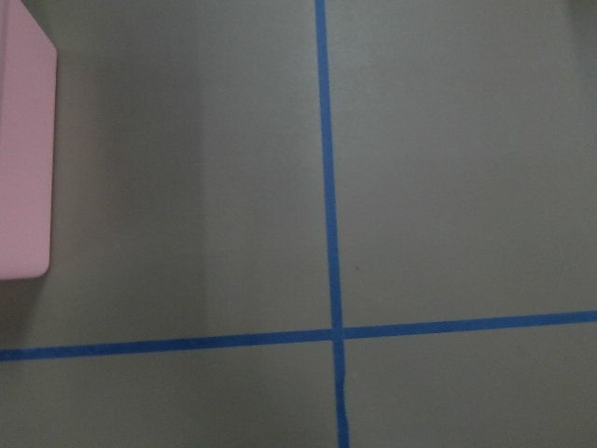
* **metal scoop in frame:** NO.
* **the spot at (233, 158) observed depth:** 15.9 inches.
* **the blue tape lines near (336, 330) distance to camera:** 15.0 inches.
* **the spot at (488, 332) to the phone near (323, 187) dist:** Can't see any phone.
